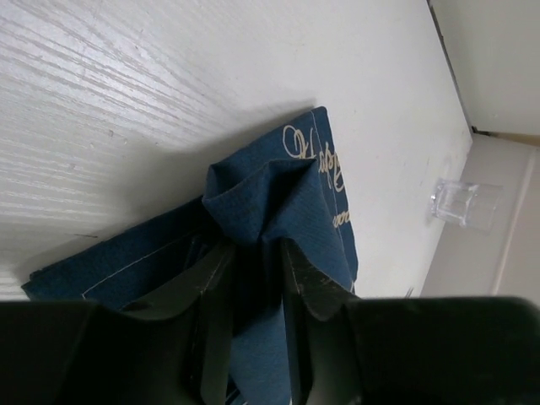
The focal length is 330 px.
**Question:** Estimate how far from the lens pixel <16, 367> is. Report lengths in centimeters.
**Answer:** roughly 3.0 centimeters

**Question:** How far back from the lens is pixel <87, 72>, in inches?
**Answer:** roughly 4.7 inches

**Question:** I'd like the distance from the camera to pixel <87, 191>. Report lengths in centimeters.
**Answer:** roughly 13.1 centimeters

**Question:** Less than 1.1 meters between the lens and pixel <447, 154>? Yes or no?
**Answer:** yes

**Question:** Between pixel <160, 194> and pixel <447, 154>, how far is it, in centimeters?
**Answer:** roughly 53.2 centimeters

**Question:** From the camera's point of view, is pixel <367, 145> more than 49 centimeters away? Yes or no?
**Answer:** no

